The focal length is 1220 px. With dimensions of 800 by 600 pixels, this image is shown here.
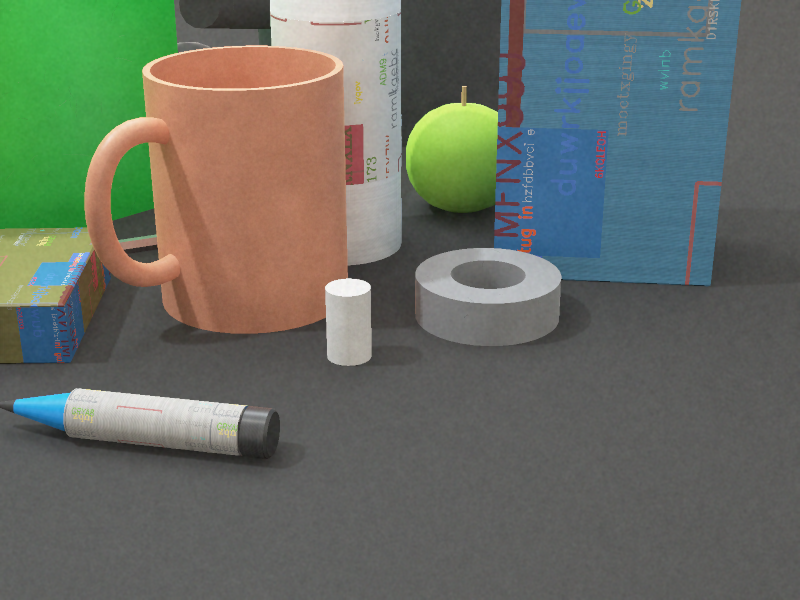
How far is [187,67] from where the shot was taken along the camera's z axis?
0.53 metres

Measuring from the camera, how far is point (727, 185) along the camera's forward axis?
68.8 cm

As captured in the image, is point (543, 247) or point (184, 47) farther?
point (184, 47)

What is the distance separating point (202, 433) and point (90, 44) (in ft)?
0.88

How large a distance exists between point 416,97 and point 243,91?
0.955ft

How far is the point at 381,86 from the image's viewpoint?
1.813 ft

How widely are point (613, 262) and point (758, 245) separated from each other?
93mm

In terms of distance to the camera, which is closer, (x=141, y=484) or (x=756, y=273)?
(x=141, y=484)

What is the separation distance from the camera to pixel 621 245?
55.1 centimetres

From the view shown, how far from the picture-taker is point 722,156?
0.53 metres

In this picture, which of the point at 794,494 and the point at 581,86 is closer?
the point at 794,494

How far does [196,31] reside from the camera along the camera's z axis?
1.09 m

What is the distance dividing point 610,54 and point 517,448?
18.8 centimetres

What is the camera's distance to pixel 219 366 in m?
0.48

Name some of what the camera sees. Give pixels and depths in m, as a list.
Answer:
- cap [348, 322]: 0.474 m
- mug [235, 186]: 0.483 m

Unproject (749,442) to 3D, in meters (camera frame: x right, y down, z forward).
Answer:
(0.122, 0.050, 0.426)

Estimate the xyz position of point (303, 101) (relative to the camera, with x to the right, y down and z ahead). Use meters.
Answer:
(-0.038, -0.078, 0.480)

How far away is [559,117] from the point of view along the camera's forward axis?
1.740 ft
